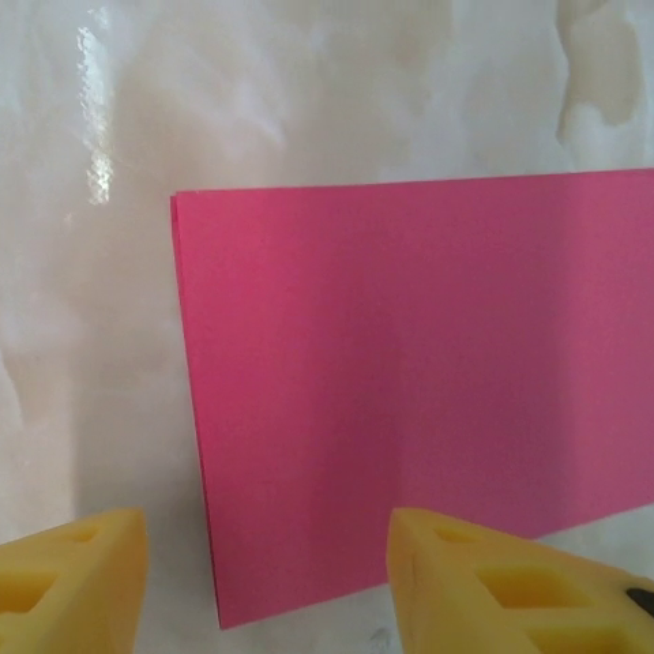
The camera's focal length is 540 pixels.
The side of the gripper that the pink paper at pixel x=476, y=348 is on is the right.
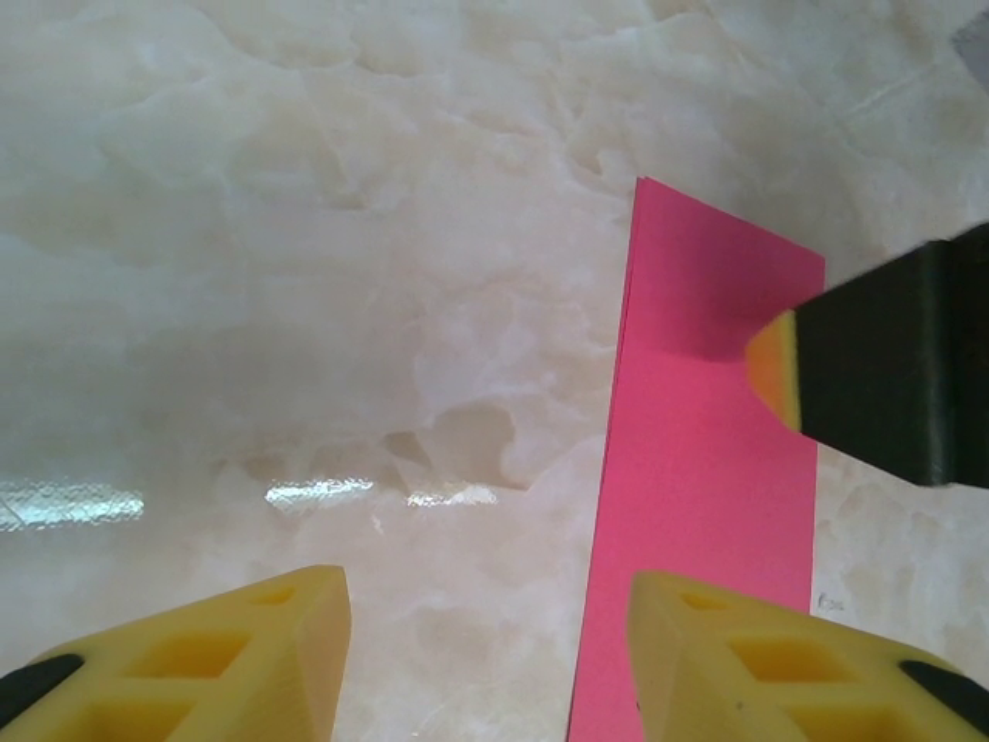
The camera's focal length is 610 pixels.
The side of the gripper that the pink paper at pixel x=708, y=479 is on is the right.
